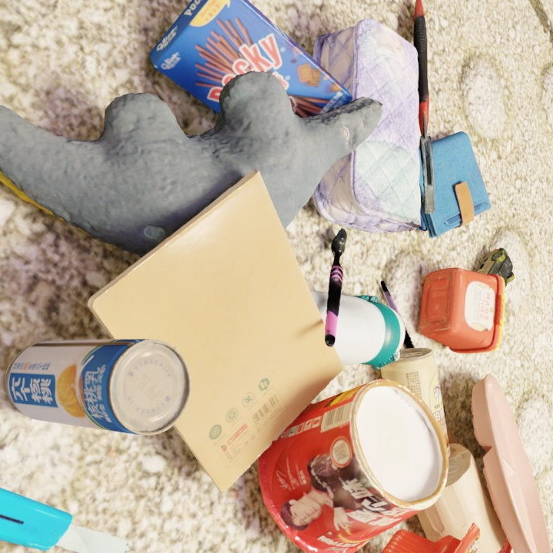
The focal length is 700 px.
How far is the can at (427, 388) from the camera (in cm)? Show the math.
Opposite edges: (380, 369), (448, 436)
Actual size across the line of sight ≈ 10.0 cm
Apparent size = √((448 - 380)² + (436 - 369)²) = 95 px
Distance = focal length × actual size / apparent size = 700 × 10.0 / 95 = 73.7 cm
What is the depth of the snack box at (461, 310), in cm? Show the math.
Opposite edges: (419, 312), (503, 312)
Actual size across the line of sight ≈ 9.6 cm
Apparent size = 503 - 419 = 84 px
Distance = focal length × actual size / apparent size = 700 × 9.6 / 84 = 80.0 cm
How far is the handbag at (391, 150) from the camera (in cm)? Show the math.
Opposite edges: (366, 18), (372, 233)
Actual size across the line of sight ≈ 21.3 cm
Apparent size = √((372 - 366)² + (233 - 18)²) = 215 px
Distance = focal length × actual size / apparent size = 700 × 21.3 / 215 = 69.3 cm
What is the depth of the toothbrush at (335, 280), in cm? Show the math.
Opposite edges: (340, 229), (329, 346)
Actual size across the line of sight ≈ 10.4 cm
Apparent size = √((340 - 329)² + (346 - 229)²) = 118 px
Distance = focal length × actual size / apparent size = 700 × 10.4 / 118 = 61.7 cm
